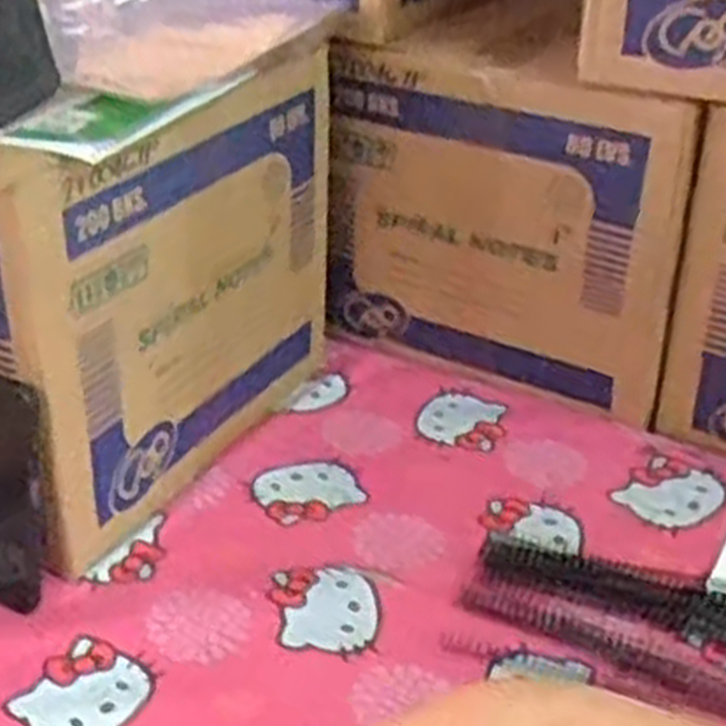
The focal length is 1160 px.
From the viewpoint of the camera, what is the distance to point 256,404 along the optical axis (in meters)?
0.976

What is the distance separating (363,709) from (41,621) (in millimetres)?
219

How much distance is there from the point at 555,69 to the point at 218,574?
443 mm

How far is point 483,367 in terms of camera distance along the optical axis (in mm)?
1015

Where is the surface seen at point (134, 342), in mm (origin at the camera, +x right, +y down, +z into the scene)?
(-154, -14, 770)

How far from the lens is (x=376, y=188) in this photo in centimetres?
98.0

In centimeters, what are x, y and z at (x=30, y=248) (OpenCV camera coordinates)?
(-19.3, -6.7, 66.4)

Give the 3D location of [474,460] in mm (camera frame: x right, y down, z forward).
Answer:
(87, 77, 924)

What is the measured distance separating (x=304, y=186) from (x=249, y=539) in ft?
0.921

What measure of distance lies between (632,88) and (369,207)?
253mm

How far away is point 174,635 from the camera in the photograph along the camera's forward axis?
0.750m

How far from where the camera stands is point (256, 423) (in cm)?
96.3

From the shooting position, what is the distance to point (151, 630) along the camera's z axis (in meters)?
0.751

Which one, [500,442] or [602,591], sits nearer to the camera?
[602,591]

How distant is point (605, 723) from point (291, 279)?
2.034 ft

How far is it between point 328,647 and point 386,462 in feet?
0.656

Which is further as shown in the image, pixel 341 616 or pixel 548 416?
pixel 548 416

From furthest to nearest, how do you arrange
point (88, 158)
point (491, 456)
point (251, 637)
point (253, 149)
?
point (491, 456) > point (253, 149) > point (251, 637) > point (88, 158)

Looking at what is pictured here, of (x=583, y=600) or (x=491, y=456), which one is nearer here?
(x=583, y=600)

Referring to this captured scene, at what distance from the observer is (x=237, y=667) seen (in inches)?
28.76

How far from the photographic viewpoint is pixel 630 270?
35.61 inches

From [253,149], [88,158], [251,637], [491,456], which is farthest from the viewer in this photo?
[491,456]

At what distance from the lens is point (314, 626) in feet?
2.503
